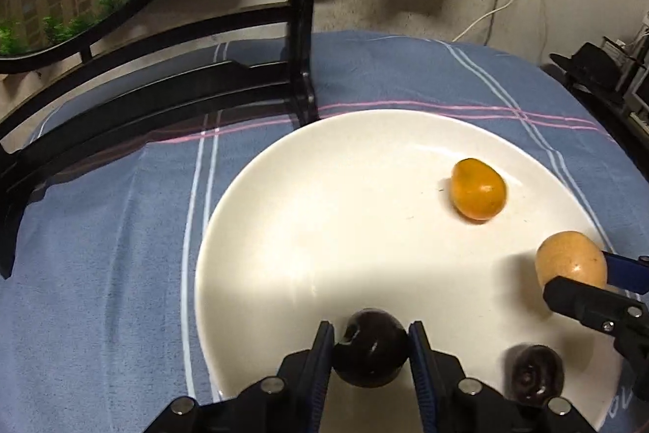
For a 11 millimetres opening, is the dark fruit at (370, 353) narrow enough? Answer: No
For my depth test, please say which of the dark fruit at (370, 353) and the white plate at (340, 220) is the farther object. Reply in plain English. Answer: Of the two, the dark fruit at (370, 353) and the white plate at (340, 220), the farther is the white plate.
